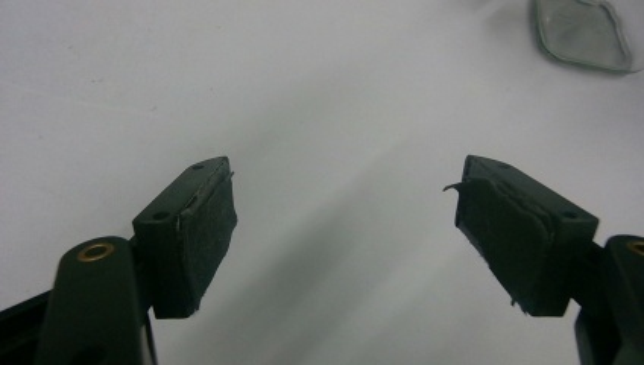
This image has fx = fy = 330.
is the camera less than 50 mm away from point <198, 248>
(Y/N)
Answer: N
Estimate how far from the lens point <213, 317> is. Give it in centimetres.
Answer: about 13.5 cm
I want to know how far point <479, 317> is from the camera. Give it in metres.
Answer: about 0.150 m
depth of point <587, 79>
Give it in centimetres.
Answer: about 20.9 cm
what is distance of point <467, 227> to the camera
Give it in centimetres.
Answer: about 9.8 cm
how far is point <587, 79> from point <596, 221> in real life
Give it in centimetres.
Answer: about 19.6 cm
